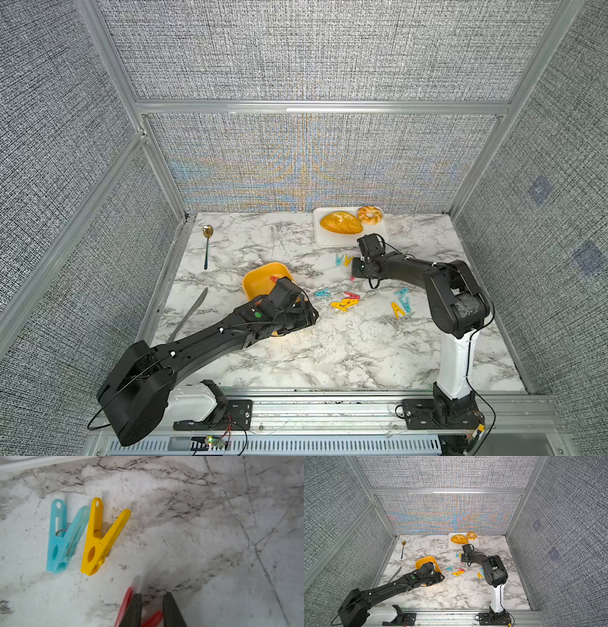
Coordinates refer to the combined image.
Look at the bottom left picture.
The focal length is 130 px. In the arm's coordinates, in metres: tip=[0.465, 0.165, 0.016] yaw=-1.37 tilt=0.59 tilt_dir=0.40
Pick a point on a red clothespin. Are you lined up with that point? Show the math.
Red clothespin: at (150, 621)
Going straight down, the gripper lands at: (153, 600)
Error right in the image ≈ -0.002 m
Error up in the image ≈ -0.013 m
Image right, in the arm's axes = (cos(yaw), sin(yaw)) = (cos(-1.37), sin(-1.37)) = (0.199, -0.980)
Image up, in the arm's axes = (-sin(yaw), cos(yaw)) = (0.980, 0.199)
Move = error right × image right + error up × image up = -0.002 × (0.199, -0.980) + (-0.013) × (0.980, 0.199) = (-0.013, -0.001) m
Goal = tip + move = (0.465, 0.165) + (-0.013, -0.001) = (0.452, 0.164) m
Length of the move = √((-0.013)² + (-0.001)²) = 0.013 m
Lined up (within 0.02 m)? 0.013 < 0.02, so yes
